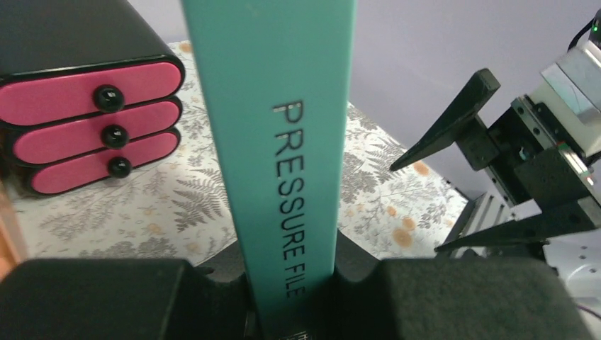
| closer: point (393,202) or point (254,197) | Point (254,197) |
| dist point (393,202) to point (485,243) | 13.2in |
| depth to point (578,224) | 8.1in |
| depth of point (340,227) | 20.2in |
| distance from camera to point (485,243) | 10.2in |
| point (471,211) depth | 26.0in |
| point (142,197) camera distance | 16.9in |
| est. distance point (142,197) to point (578,224) | 18.5in |
